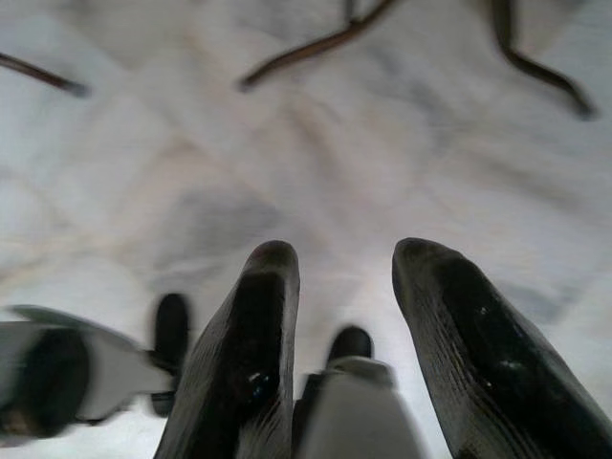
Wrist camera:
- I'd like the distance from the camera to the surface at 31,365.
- 26.8 centimetres
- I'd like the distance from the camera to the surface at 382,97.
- 74.7 centimetres
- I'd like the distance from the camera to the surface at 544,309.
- 60.9 centimetres
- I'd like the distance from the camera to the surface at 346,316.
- 63.6 centimetres
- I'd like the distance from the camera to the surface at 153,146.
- 74.9 centimetres
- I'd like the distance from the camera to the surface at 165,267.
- 67.8 centimetres
